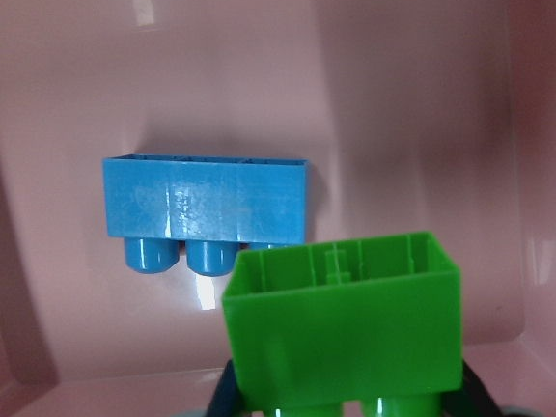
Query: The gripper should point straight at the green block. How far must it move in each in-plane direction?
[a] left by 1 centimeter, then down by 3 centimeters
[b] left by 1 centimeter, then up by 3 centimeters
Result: b
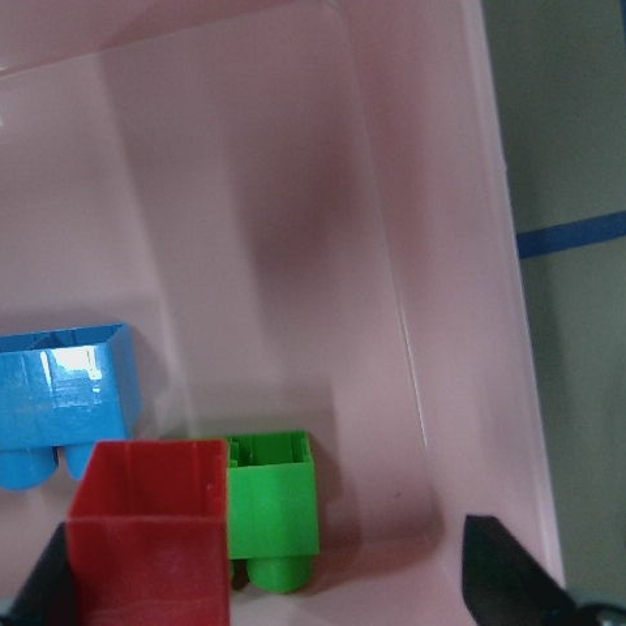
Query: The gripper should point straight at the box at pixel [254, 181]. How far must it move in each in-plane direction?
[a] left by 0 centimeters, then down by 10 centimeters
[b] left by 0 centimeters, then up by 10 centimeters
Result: b
